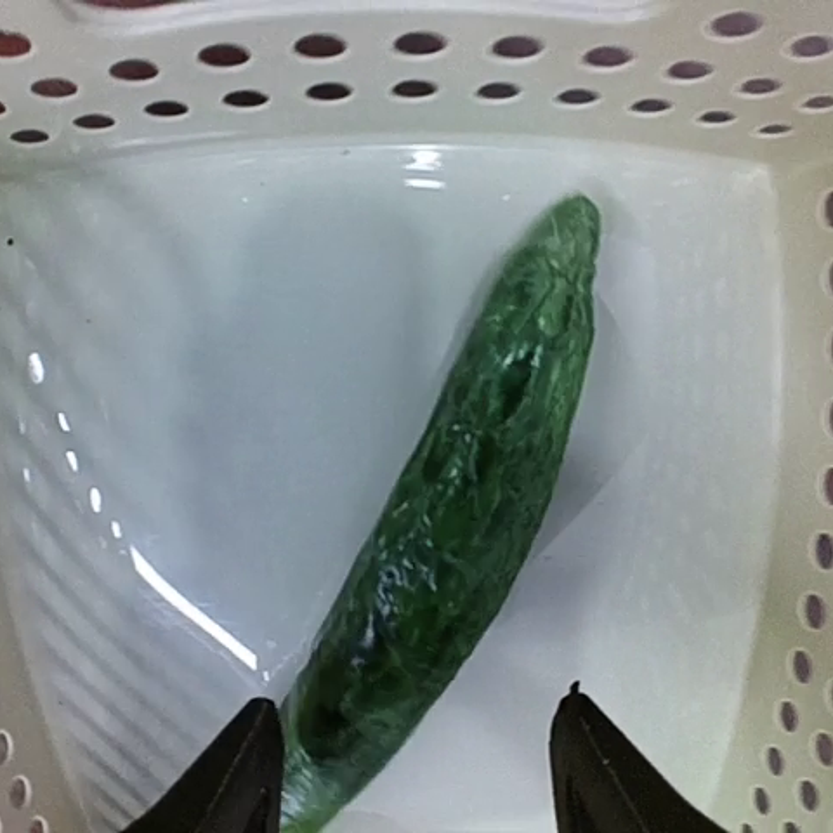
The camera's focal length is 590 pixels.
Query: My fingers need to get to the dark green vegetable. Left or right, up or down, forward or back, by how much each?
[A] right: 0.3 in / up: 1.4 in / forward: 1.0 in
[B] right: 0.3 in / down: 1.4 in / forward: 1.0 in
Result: [A] right: 0.3 in / up: 1.4 in / forward: 1.0 in
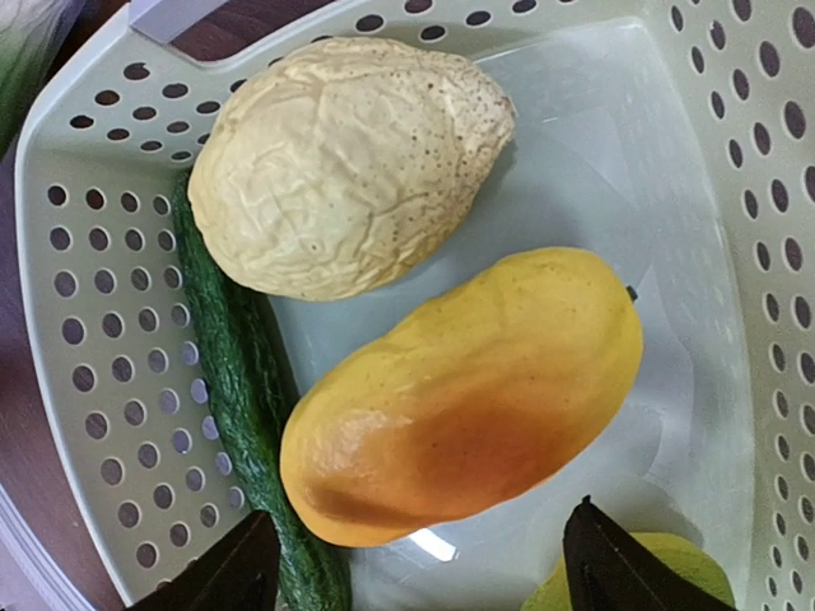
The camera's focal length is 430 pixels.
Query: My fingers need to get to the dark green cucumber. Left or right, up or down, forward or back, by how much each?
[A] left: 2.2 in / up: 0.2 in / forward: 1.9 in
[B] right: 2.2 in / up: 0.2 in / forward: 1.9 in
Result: [A] left: 2.2 in / up: 0.2 in / forward: 1.9 in
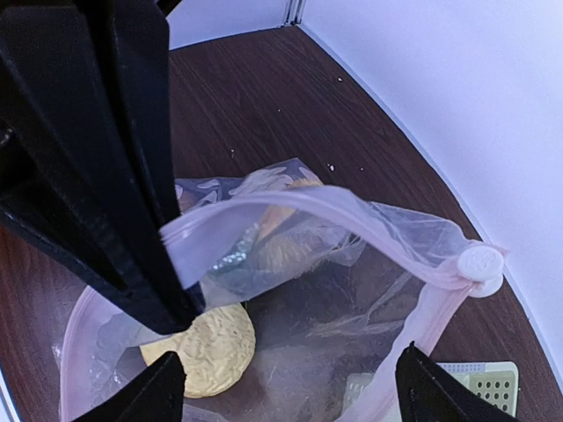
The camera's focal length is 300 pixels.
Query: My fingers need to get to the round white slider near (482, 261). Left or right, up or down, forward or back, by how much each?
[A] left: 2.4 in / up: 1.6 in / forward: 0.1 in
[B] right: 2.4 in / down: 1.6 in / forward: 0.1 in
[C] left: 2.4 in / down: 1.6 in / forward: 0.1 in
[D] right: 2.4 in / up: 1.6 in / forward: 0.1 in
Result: [D] right: 2.4 in / up: 1.6 in / forward: 0.1 in
